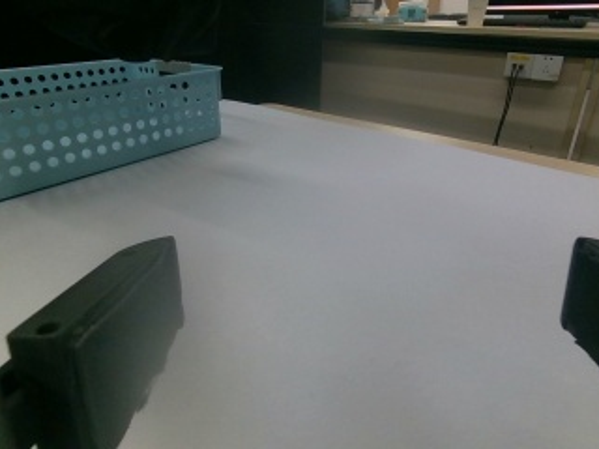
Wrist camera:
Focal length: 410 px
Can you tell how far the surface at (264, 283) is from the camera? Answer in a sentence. From the viewpoint of this photo, the surface at (264, 283) is 25.7 centimetres away.
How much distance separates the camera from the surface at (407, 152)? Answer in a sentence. The range from the camera to the surface at (407, 152) is 45.8 centimetres.
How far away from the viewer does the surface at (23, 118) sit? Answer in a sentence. The surface at (23, 118) is at a depth of 35.9 centimetres.
